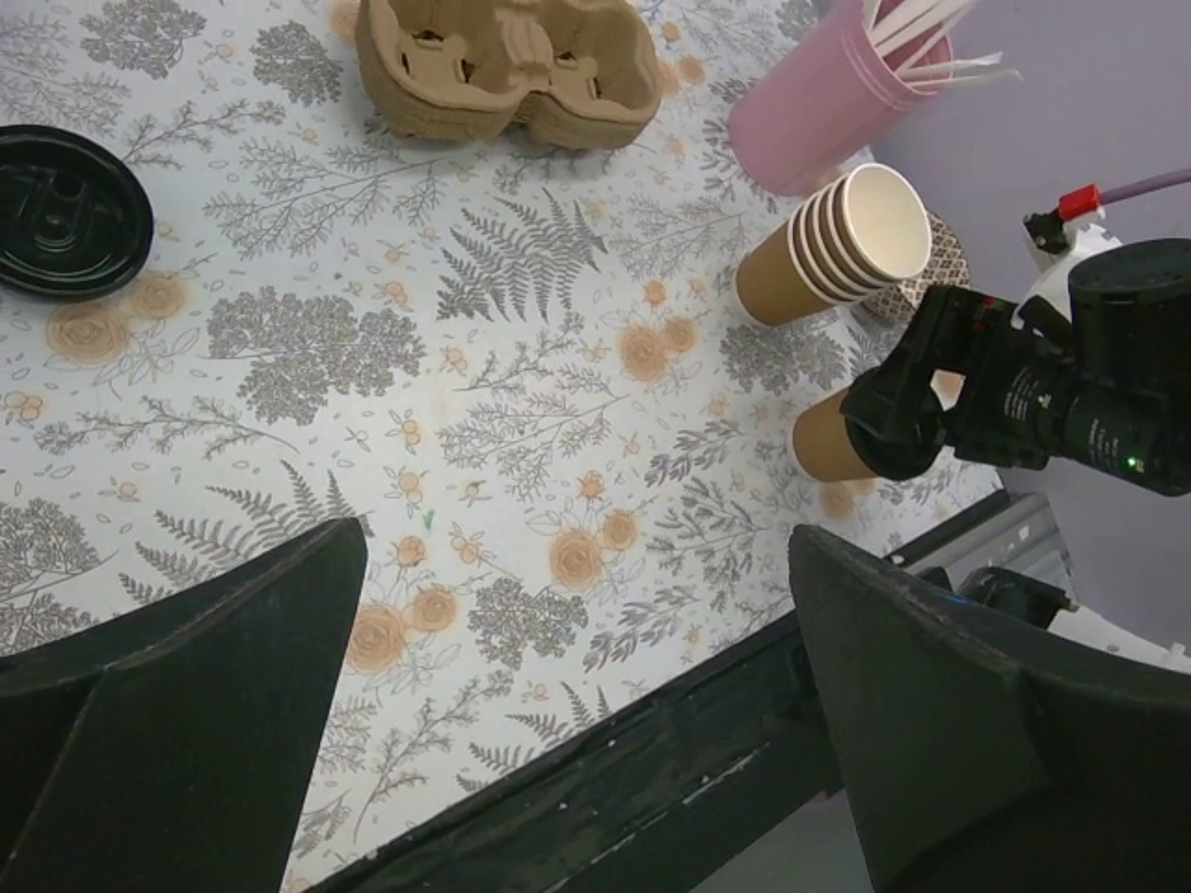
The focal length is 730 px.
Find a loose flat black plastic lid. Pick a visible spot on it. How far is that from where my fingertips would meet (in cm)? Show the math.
Where the fingertips would meet: at (574, 541), depth ≈ 14.9 cm
Loose flat black plastic lid: at (66, 207), depth ≈ 39.5 cm
Forward = object depth - fingertip depth = 39.5 - 14.9 = 24.6 cm
Right of the fingertips ≈ -28.1 cm
Down from the fingertips ≈ -15.3 cm
Straight-line distance = sqrt(forward^2 + right^2 + down^2) = sqrt(24.6^2 + (-28.1)^2 + (-15.3)^2) = 40.4 cm
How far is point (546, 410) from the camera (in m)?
0.527
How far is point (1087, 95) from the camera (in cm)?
63.2
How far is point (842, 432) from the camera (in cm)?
55.4
